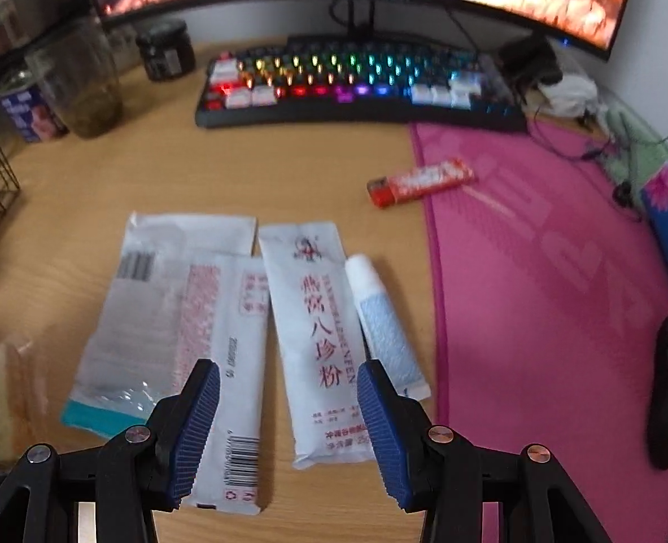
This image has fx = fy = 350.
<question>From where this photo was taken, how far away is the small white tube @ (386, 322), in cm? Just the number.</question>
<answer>17.8</answer>
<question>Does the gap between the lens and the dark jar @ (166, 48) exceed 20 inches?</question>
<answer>no</answer>
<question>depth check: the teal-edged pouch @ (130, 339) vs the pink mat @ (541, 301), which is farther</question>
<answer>pink mat</answer>
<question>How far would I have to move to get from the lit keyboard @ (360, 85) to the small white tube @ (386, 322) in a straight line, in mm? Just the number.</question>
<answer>214</answer>
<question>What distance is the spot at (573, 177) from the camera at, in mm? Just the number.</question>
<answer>264</answer>
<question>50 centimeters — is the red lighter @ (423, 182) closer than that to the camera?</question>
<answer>yes</answer>
